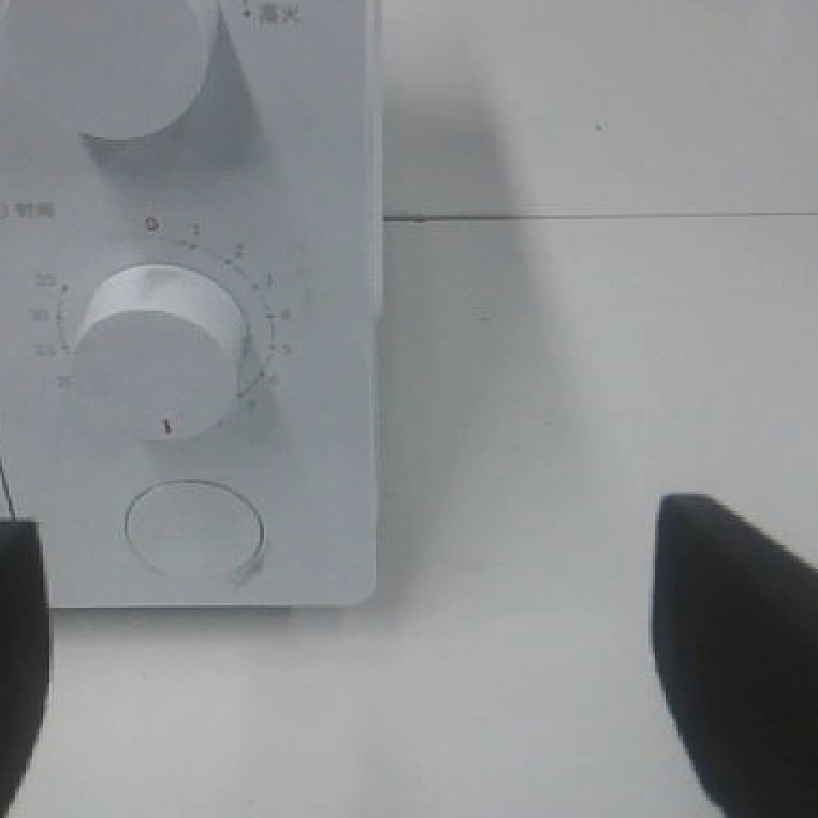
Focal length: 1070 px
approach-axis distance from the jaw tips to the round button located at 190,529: 13.7 centimetres
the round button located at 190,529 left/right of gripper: left
